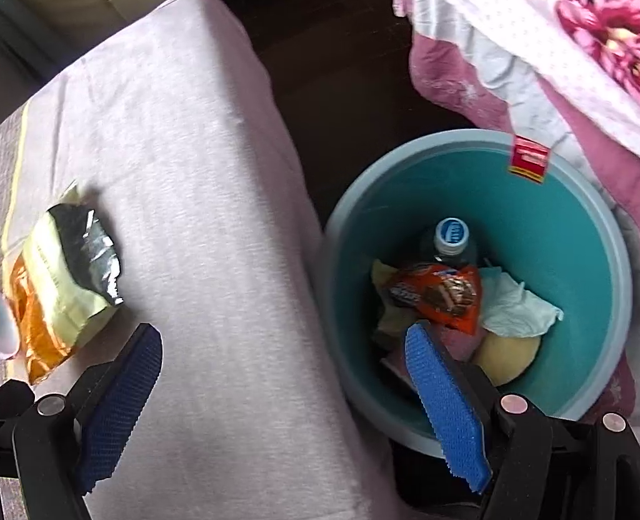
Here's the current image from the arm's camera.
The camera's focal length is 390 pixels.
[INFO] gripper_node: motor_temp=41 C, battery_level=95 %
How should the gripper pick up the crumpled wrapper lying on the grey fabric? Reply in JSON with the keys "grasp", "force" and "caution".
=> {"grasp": "pinch a raised fold of the wrapper between the two pads", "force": "light", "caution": "avoid catching the fabric underneath, and keep it level in case crumbs are inside"}
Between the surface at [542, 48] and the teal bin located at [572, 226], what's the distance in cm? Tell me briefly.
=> 15.5 centimeters
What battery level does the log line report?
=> The log line reports a battery level of 95 %.
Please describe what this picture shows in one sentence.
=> A black gripper with blue textured pads is held over a bed or sofa covered in light grey fabric, with a crumpled shiny wrapper lying on it and a teal bin of rubbish standing beside it.
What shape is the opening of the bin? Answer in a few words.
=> Round.
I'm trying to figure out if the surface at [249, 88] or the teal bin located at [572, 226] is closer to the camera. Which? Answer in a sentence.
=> The teal bin located at [572, 226] is the nearer one.
